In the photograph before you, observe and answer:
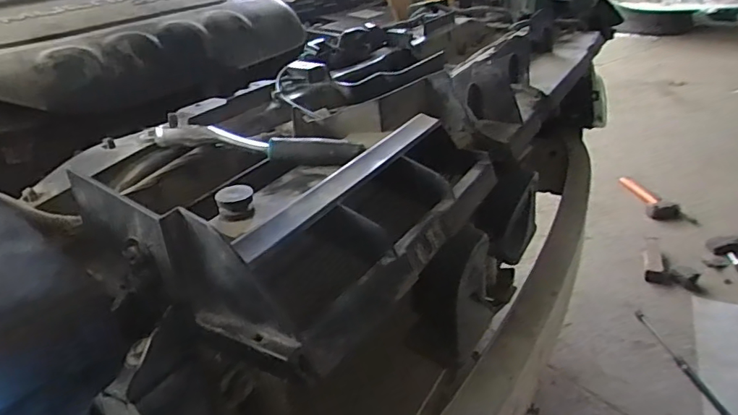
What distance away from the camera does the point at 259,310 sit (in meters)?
0.241

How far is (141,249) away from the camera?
25.1 cm

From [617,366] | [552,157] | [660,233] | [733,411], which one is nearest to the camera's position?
[552,157]

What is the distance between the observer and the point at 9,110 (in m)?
0.540

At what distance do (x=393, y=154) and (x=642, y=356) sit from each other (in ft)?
4.321

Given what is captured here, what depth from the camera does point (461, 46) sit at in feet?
2.537

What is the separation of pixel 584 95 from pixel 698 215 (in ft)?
3.925

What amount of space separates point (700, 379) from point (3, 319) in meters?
1.531

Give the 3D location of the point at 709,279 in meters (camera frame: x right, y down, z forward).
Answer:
(1.130, 0.239, 1.724)

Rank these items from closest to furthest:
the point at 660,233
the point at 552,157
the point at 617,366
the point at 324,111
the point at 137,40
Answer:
1. the point at 324,111
2. the point at 137,40
3. the point at 552,157
4. the point at 617,366
5. the point at 660,233

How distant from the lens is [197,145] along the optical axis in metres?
0.372

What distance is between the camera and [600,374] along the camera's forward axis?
133.6cm

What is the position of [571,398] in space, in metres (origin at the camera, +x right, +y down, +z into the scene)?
(0.489, 0.459, 1.251)

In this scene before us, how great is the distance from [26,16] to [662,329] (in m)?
1.665

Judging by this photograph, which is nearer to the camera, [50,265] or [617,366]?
[50,265]

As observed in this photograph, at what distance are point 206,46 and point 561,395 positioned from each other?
1.105 m

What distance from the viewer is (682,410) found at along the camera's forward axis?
4.052ft

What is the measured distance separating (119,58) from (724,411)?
144.6 centimetres

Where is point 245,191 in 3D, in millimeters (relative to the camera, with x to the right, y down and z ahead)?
(-74, -10, 310)

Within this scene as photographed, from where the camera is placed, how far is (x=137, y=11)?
30.04 inches

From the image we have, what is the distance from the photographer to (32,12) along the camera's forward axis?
69.6cm

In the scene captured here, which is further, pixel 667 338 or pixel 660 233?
pixel 660 233

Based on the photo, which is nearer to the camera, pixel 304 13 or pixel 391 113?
pixel 391 113
